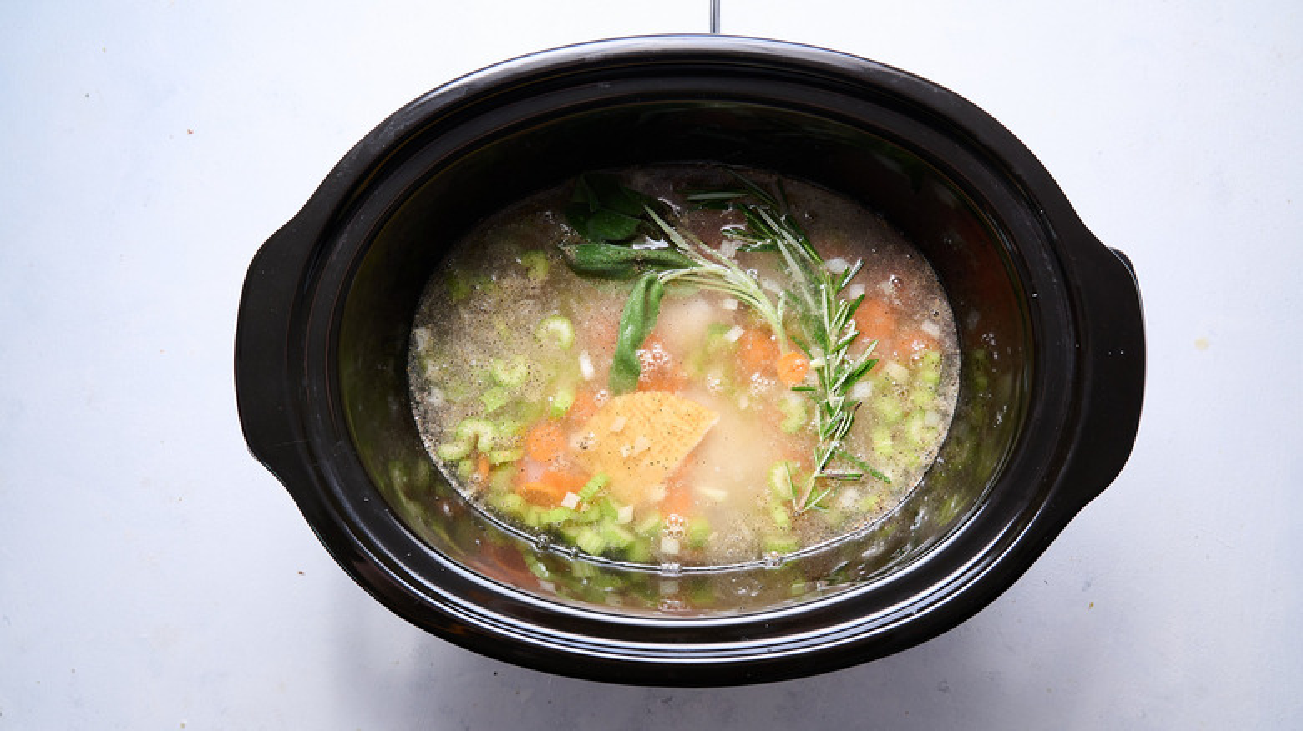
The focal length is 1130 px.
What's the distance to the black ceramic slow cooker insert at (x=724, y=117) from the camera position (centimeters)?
50.0 centimeters
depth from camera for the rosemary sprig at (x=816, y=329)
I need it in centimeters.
54.8 centimeters
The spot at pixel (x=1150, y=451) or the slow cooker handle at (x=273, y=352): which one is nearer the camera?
the slow cooker handle at (x=273, y=352)
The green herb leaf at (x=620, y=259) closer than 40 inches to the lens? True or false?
true
